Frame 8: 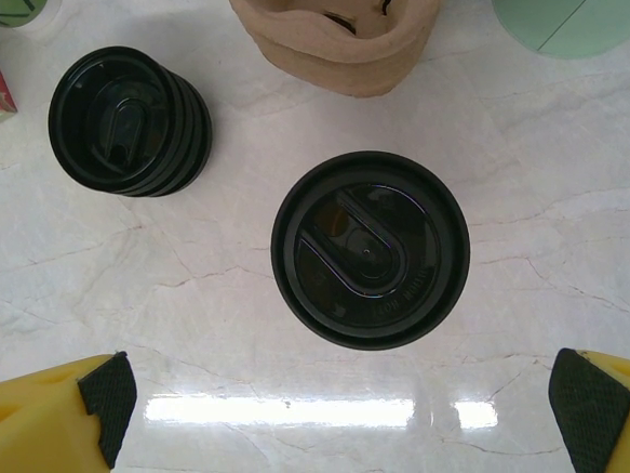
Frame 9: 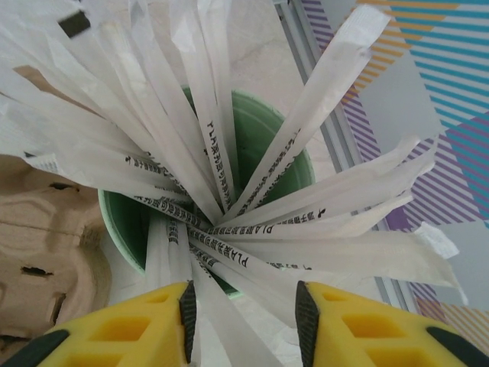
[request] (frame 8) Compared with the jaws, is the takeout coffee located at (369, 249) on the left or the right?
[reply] right
